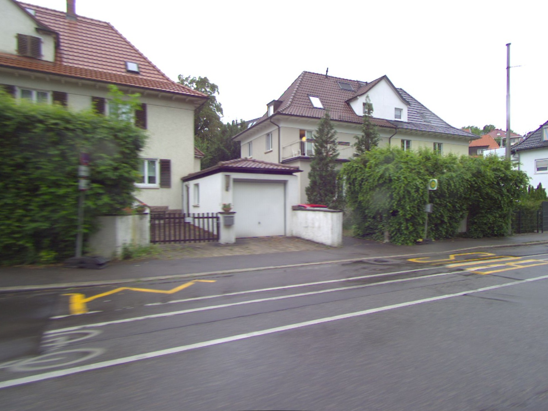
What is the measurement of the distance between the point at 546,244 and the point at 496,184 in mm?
3633

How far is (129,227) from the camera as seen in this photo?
9.96 m

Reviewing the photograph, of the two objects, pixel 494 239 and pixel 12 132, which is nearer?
pixel 12 132

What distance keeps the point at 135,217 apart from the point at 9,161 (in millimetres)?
3810

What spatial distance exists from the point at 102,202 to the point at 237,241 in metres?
5.38

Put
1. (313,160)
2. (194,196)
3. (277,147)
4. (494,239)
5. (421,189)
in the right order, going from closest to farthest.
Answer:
1. (421,189)
2. (494,239)
3. (194,196)
4. (313,160)
5. (277,147)

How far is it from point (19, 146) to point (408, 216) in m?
12.6

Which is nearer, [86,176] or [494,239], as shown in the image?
[86,176]

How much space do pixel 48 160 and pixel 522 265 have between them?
11793mm

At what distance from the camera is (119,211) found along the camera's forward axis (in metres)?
8.57

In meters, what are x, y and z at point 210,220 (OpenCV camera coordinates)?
(-2.69, 0.61, 14.35)

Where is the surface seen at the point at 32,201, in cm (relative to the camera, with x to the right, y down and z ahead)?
(-537, -9, 752)

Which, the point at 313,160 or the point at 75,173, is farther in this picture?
the point at 313,160

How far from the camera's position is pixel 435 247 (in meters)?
12.1

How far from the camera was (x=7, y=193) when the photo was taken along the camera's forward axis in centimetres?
720

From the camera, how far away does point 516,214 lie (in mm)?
18963

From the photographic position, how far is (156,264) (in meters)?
8.17

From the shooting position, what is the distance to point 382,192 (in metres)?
13.5

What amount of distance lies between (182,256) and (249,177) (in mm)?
5687

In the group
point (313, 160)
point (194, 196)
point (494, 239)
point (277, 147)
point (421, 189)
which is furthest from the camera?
point (277, 147)

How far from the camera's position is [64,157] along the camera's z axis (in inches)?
301

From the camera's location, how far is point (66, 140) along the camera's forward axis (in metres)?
7.55

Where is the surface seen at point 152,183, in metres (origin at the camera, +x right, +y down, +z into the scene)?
(-6.69, -1.15, 18.56)
